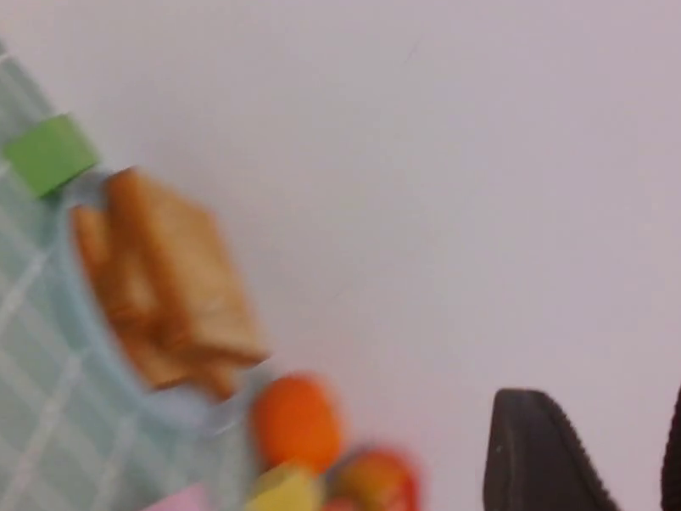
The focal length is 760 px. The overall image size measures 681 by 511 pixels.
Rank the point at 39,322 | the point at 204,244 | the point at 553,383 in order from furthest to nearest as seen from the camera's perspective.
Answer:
the point at 553,383 > the point at 204,244 > the point at 39,322

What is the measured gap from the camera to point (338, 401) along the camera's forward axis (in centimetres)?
64.6

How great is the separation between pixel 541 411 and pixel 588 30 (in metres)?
0.476

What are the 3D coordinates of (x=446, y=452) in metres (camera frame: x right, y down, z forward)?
(0.092, 0.171, 0.671)

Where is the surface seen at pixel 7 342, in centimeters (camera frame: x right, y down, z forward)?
(-16.6, 4.3, 37.9)

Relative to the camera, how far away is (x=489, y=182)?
56.7cm

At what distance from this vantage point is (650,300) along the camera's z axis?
60.7cm

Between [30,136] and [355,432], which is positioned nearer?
[30,136]

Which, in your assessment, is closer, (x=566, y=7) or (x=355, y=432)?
(x=566, y=7)

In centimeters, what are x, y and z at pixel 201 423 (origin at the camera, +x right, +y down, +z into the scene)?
(-9.3, 11.2, 50.8)

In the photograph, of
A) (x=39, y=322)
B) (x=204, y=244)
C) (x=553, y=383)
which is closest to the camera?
(x=39, y=322)

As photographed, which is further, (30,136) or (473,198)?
(473,198)

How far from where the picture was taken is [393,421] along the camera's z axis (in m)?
0.654

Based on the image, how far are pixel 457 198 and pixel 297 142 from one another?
126 mm

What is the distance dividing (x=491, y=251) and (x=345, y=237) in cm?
11.3

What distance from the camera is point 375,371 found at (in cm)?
63.3

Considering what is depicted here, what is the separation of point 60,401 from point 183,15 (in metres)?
0.263

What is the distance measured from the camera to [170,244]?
1.528 ft

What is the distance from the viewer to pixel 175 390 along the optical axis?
1.570 ft

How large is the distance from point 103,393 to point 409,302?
0.261 m

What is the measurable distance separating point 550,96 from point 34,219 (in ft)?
1.162

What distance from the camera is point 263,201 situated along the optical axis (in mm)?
565

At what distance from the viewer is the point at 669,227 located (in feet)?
1.916
